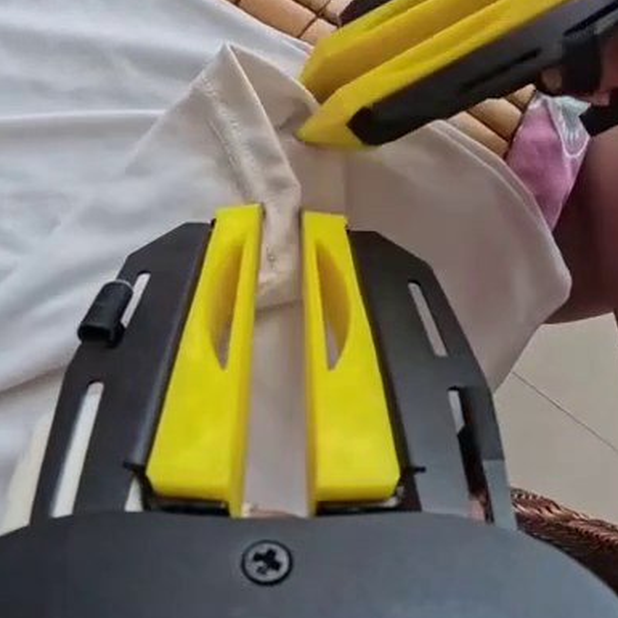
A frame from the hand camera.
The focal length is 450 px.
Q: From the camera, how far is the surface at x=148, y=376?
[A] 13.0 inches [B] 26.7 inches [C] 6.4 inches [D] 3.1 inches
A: D
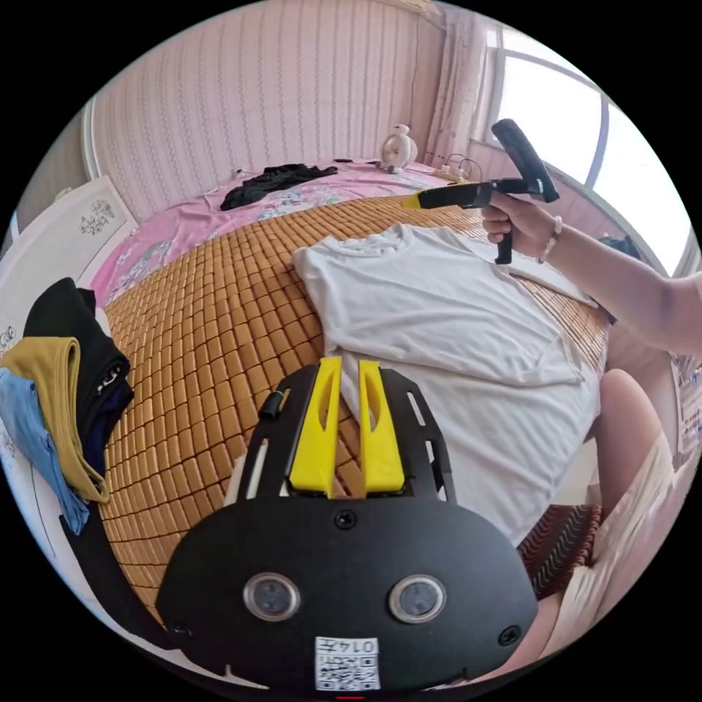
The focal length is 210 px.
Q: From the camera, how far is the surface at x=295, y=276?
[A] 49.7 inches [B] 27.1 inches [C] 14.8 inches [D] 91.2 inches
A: C
